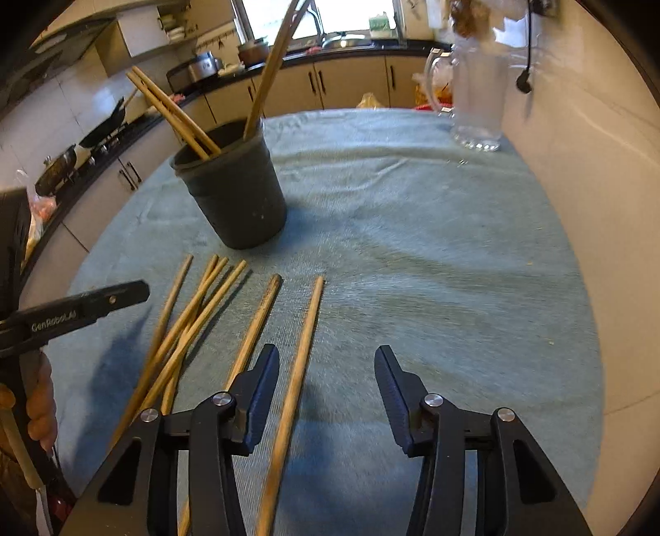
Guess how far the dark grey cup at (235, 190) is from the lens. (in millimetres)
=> 177 millimetres or so.
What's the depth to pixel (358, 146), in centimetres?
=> That's 30.0 centimetres.
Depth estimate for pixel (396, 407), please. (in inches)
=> 3.2 inches, roughly.
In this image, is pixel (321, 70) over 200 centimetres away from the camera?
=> No.
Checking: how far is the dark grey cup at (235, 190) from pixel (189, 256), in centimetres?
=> 10.4 centimetres or so.
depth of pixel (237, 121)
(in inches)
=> About 7.2 inches from the camera.
